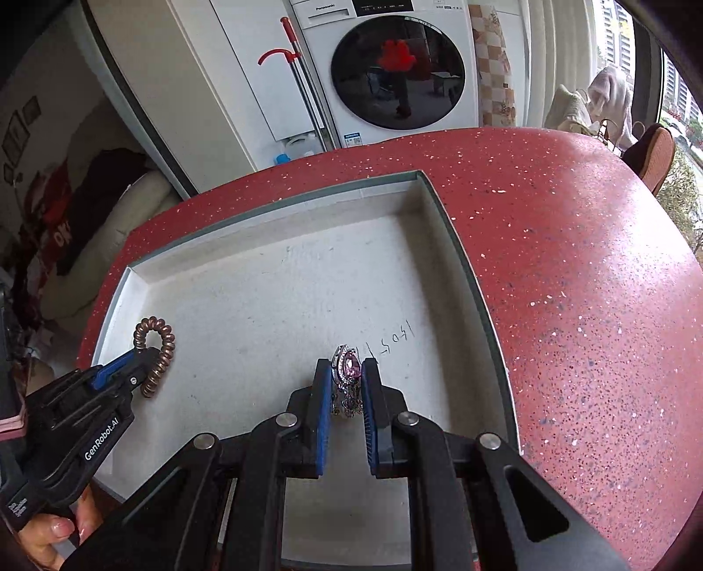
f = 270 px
<question>Of the spot at column 451, row 421 and the spot at column 260, row 175, which lies nearer to the camera?</question>
<answer>The spot at column 451, row 421.</answer>
<question>Of the spot at column 338, row 153 and the brooch at column 348, row 369, which lies nearer to the camera?</question>
<answer>The brooch at column 348, row 369.</answer>
<question>Of the spot at column 370, row 527 and the spot at column 319, row 352, which lies nearer to the camera?</question>
<answer>The spot at column 370, row 527.</answer>
<question>Of the spot at column 322, row 264 and the spot at column 360, row 498, which lies nearer to the camera?</question>
<answer>The spot at column 360, row 498.</answer>
<question>Taking depth into account, what's the distance between the spot at column 322, row 264 and the spot at column 360, row 498?</question>
<answer>14.4cm.</answer>
